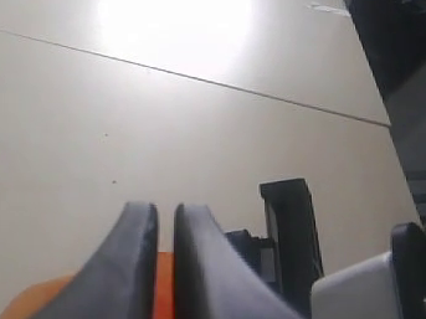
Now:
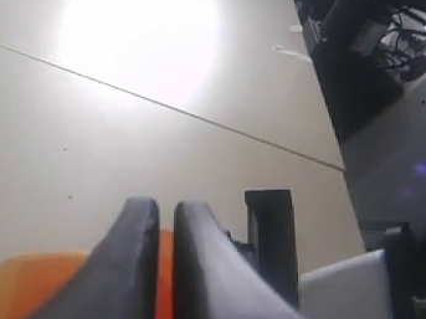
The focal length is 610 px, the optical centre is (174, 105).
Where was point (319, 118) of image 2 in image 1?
[361, 74]
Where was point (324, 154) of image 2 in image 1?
[368, 111]
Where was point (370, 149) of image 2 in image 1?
[421, 96]
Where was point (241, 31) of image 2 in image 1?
out of view
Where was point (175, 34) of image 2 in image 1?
[206, 4]
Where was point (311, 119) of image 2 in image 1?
[352, 76]
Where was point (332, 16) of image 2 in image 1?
out of view
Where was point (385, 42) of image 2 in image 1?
out of view
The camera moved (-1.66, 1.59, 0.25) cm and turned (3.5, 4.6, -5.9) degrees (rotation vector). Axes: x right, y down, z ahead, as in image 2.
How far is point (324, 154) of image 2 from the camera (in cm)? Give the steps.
Same point in image 1: (368, 111)
Lens distortion: small
Without the rotation = (368, 111) rotated by (-3.5, -4.6, 5.9) degrees = (312, 165)
Parallax in x = 312 - 324 = -12 px
Pixels from centre = 312 - 174 = 138 px
Depth = (focal length * move right - pixels from centre * move ahead) / parallax = (610 * (-1.66) - 138 * 0.25) / (-12) = (-1012.6 - 34.5) / (-12) = -1047.1 / (-12) = 87.3 cm
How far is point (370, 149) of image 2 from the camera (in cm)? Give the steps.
Same point in image 1: (421, 96)
Lens distortion: small
Without the rotation = (421, 96) rotated by (-3.5, -4.6, 5.9) degrees = (364, 155)
Parallax in x = 364 - 370 = -6 px, too small to triangulate
Estimated depth ~ 153.5 cm
